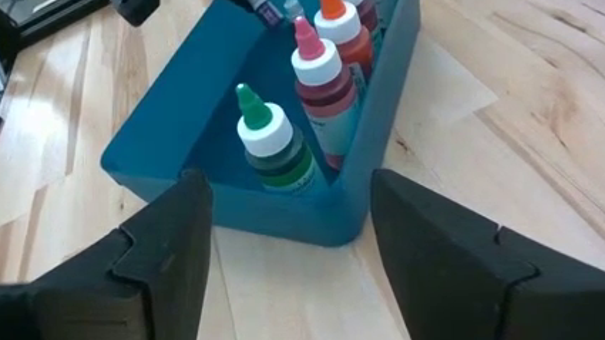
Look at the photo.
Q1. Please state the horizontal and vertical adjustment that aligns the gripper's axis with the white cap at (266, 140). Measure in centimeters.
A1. The gripper should go 0.1 centimeters left and 4.6 centimeters down.

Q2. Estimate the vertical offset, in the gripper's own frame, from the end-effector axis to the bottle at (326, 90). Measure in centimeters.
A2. In the tool frame, the vertical correction needed to align with the bottle at (326, 90) is 3.1 centimeters down.

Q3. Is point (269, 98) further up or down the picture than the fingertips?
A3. Point (269, 98) is further up in the picture.

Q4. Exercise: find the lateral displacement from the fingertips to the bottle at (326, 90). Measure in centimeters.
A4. 3.5 centimeters right, approximately.

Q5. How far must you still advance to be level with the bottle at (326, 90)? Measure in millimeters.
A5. Approximately 163 millimeters.

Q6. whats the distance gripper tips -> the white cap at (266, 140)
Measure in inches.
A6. It's 5.2 inches.

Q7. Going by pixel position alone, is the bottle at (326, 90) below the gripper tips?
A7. No.

